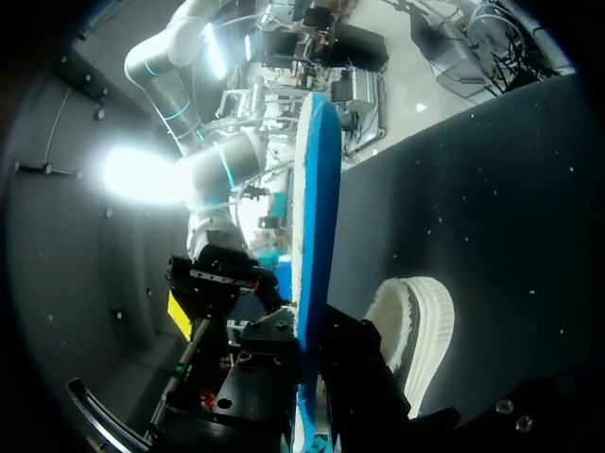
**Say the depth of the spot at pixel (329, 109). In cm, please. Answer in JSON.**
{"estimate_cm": 6.1}

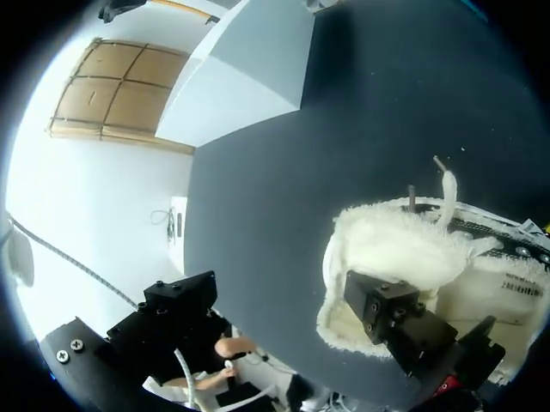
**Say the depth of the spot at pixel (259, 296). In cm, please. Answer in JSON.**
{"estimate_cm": 23.2}

